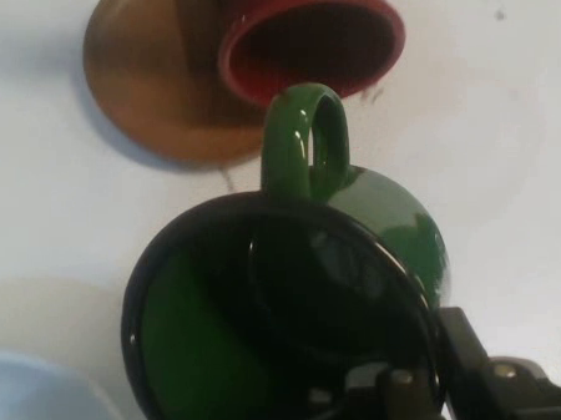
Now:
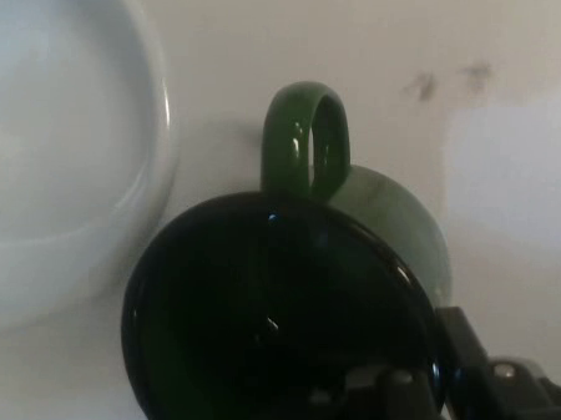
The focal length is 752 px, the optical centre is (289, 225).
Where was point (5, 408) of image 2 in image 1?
out of view
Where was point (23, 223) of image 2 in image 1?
out of view
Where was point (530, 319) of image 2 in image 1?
out of view
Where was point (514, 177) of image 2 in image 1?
out of view
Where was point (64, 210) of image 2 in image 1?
out of view
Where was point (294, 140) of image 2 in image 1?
moved
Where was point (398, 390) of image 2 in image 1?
on the gripper
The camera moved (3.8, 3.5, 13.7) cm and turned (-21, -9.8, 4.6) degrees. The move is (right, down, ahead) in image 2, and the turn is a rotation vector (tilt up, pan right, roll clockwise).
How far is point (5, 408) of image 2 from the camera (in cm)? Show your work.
Same point in image 1: out of view, so can't triangulate
Estimated depth ≈ 32.9 cm
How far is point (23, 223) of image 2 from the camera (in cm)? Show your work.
Same point in image 1: out of view, so can't triangulate
Estimated depth ≈ 30.5 cm
